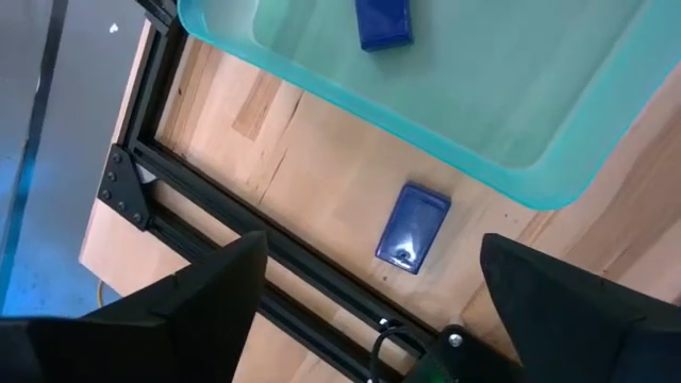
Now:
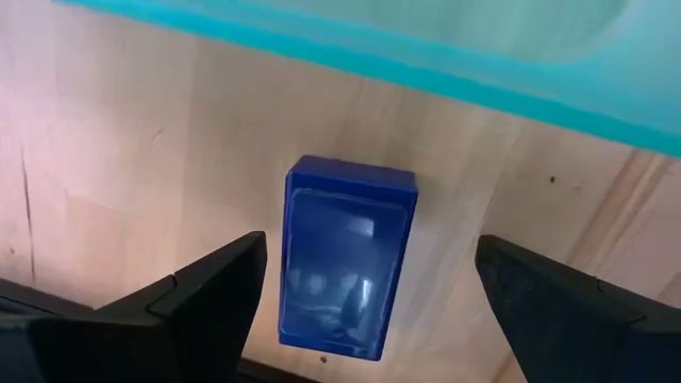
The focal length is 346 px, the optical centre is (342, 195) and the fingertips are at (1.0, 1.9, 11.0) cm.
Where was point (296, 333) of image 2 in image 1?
[384, 252]
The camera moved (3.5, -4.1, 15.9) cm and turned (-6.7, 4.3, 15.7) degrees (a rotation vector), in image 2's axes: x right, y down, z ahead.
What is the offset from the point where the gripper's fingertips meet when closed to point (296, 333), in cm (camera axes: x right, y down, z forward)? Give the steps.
Same point in image 1: (384, 252)
Lens distortion: small
Corrected for the turn = (384, 252) rotated by (6.7, -4.3, -15.7) degrees = (366, 202)
Disparity in y = 202 − 333 = -131 px
Pixels from centre = 202 − 195 = 7 px
Depth = (focal length × move down − pixels from centre × move ahead) / disparity = (346 × (-4.1) − 7 × 15.9) / (-131) = (-1418.6 − 111.3) / (-131) = -1529.9 / (-131) = 11.7 cm
Right of the camera = (x − centre x) × depth / focal length = (296 − 342) × 11.7 / 346 = -1.6 cm
Down from the camera = (y − centre y) × depth / focal length = (333 − 195) × 11.7 / 346 = 4.7 cm
Offset = (right, down, depth) − fingertips = (-1.6, 4.7, 11.7) − (1.0, 1.9, 11.0) = (-2.6, 2.8, 0.7) cm
Would closing now pinch that exact spot? no
